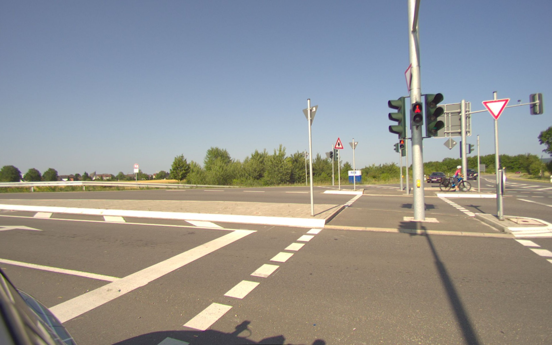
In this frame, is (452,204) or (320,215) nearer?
(320,215)

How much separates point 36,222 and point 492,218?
13.0 meters

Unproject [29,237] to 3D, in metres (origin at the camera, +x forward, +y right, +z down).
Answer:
(6.86, -5.80, 1.52)

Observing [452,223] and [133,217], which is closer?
[452,223]

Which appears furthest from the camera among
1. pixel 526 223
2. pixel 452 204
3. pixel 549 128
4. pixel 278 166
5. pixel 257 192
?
pixel 549 128

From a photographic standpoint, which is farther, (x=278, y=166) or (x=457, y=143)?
(x=278, y=166)

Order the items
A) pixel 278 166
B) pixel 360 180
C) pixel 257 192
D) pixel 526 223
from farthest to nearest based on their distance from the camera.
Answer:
pixel 278 166 → pixel 360 180 → pixel 257 192 → pixel 526 223

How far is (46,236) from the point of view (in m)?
6.89

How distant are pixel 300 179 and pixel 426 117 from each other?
1323 inches

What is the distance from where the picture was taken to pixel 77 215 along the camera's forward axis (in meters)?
10.1

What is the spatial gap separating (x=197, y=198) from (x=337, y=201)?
7.58 m

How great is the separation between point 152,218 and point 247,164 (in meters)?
33.1

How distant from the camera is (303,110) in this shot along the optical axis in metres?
8.33

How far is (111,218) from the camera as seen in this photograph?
361 inches

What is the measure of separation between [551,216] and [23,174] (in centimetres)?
3032

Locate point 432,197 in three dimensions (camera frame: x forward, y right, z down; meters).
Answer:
(15.55, 8.73, 1.37)

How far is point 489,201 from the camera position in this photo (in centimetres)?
1275

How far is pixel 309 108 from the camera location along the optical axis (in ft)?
26.7

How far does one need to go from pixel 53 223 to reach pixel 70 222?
510 mm

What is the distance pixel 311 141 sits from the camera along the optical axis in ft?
26.4

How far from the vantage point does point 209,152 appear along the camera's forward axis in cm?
7412

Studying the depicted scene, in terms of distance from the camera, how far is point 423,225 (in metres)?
7.08

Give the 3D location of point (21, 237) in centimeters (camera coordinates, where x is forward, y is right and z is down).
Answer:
(690, -601, 153)
